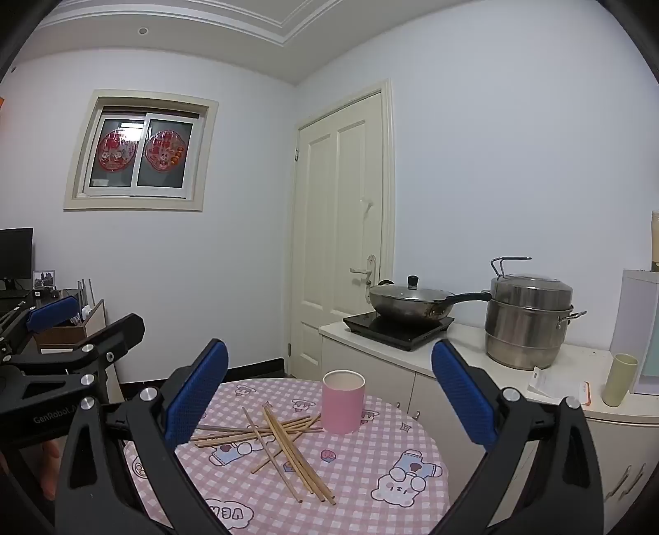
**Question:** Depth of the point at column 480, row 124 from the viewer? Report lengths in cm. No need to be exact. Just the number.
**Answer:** 82

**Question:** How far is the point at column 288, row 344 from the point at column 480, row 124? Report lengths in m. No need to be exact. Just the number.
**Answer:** 1.95

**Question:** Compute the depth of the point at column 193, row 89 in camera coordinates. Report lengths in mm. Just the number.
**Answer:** 1327

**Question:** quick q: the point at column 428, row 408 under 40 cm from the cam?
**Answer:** no

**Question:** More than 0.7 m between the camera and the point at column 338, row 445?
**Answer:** no

